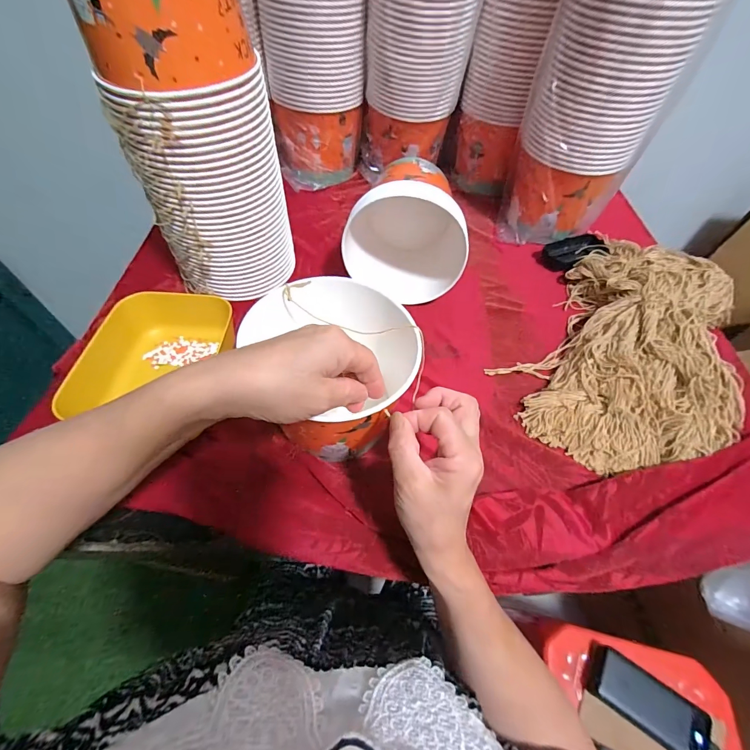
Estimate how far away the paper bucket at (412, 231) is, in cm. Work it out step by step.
Edges: (405, 157), (405, 305)
Real size ≈ 21.5 cm
Size in the image = 305 − 157 = 148 px
Focal length ≈ 360 px
Distance from the camera = focal length × real size / size in the image = 360 × 21.5 / 148 = 52.3 cm
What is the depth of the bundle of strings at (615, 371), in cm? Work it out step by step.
Edges: (484, 371), (736, 371)
Real size ≈ 33.4 cm
Size in the image = 736 − 484 = 252 px
Distance from the camera = focal length × real size / size in the image = 360 × 33.4 / 252 = 47.7 cm
